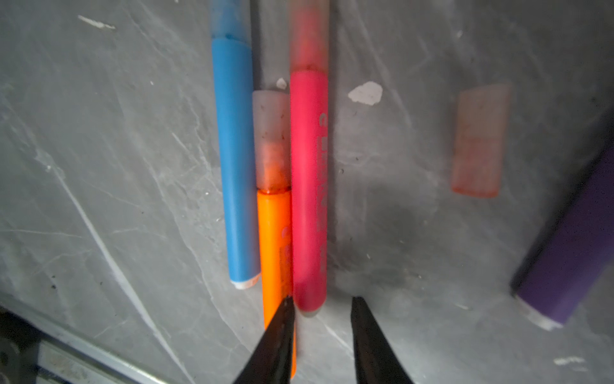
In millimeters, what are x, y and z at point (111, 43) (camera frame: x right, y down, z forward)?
(-96, -61, 99)

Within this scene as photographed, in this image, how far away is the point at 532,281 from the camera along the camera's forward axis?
0.286 feet

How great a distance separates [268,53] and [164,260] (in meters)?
0.116

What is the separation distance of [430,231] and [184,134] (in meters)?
0.122

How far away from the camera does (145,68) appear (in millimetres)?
99

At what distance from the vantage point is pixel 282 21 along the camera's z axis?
0.087 meters

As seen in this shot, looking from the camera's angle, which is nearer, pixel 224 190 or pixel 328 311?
pixel 224 190

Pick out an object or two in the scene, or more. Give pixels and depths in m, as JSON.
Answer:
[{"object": "loose cap", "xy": [480, 139], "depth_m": 0.075}, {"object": "blue pen", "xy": [234, 166], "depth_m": 0.088}, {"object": "purple pen", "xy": [564, 249], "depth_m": 0.081}, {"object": "pink pen", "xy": [309, 182], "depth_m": 0.085}, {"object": "orange pen", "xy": [274, 239], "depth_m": 0.093}]

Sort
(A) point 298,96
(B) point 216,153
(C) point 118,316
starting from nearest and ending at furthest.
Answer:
(A) point 298,96
(B) point 216,153
(C) point 118,316

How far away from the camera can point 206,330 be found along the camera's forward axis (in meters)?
0.125

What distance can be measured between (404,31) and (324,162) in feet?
0.182

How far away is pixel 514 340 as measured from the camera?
0.102m

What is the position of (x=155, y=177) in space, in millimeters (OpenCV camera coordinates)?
(-84, -4, 109)

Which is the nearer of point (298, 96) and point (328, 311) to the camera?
point (298, 96)

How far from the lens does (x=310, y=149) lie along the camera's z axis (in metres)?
0.083

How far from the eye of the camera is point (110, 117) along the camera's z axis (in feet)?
0.348

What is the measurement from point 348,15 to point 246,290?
0.130 meters

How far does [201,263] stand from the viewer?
11.6 cm
